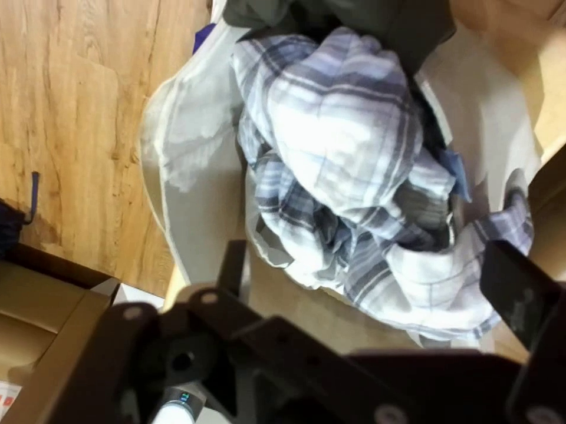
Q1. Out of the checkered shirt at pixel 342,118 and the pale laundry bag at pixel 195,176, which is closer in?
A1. checkered shirt

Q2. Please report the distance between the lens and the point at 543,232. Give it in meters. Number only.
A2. 0.818

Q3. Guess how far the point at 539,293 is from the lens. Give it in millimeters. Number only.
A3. 126

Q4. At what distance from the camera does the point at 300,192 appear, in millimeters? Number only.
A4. 360

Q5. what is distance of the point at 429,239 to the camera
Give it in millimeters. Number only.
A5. 287

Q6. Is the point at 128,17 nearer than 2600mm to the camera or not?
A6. Yes.

